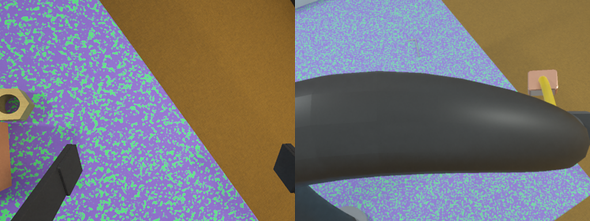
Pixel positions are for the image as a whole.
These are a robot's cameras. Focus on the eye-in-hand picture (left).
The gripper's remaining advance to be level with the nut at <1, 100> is 77 mm.
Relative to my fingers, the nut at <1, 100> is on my left.
